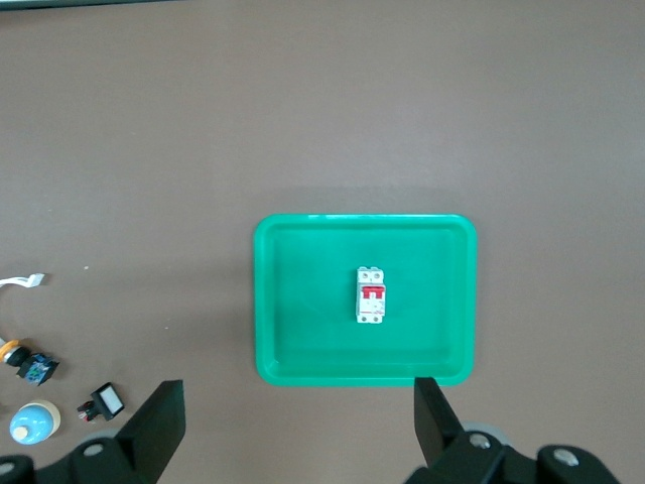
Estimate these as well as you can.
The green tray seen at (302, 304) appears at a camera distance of 61.6 centimeters.
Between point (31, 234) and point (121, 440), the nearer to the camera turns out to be point (121, 440).
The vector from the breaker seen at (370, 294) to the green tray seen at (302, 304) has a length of 12.2 centimeters.
